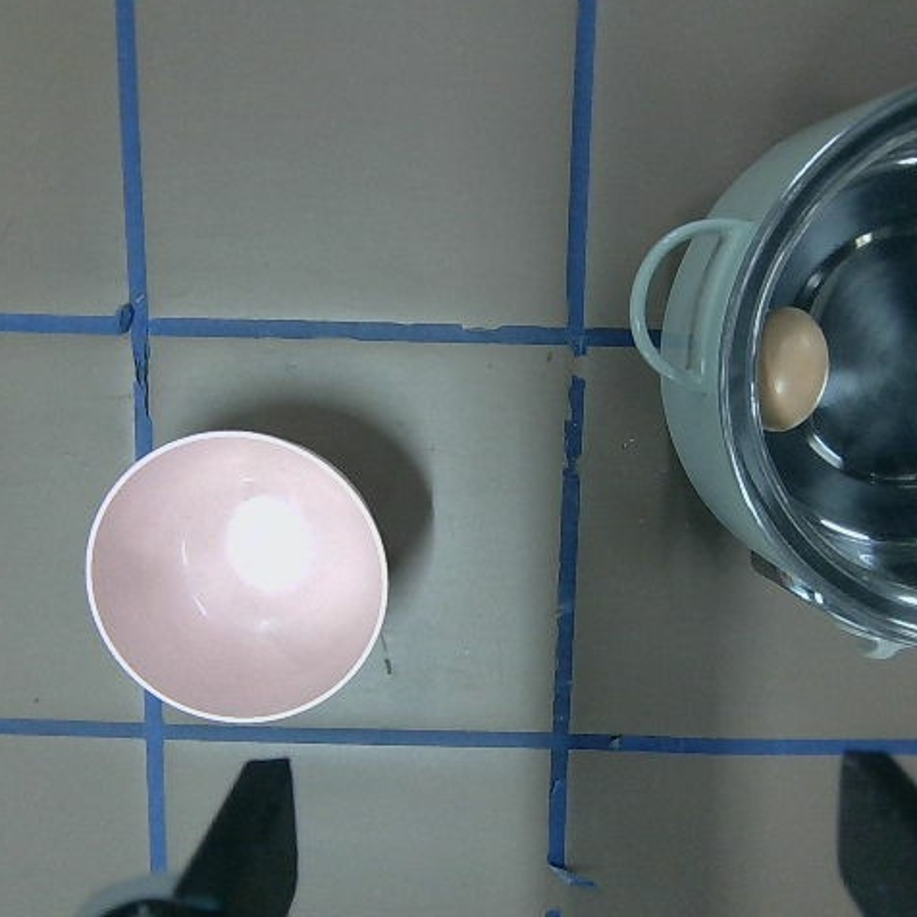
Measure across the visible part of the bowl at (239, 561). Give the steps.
True size ≈ 14.7 cm
Opposite edges: (87, 576), (386, 576)
Apparent size = 386 - 87 = 299 px
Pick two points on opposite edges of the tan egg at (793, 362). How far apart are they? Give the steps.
True size ≈ 5.5 cm
Opposite edges: (793, 309), (793, 426)
Apparent size = 426 - 309 = 117 px
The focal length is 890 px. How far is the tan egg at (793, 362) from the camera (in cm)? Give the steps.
Distance = focal length * true size / apparent size = 890 * 5.5 / 117 = 41.8 cm
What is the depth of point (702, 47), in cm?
46.5
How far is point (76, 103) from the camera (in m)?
0.471
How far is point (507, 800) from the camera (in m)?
0.537
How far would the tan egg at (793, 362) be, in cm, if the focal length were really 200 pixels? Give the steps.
Distance = focal length * true size / apparent size = 200 * 5.5 / 117 = 9.4 cm
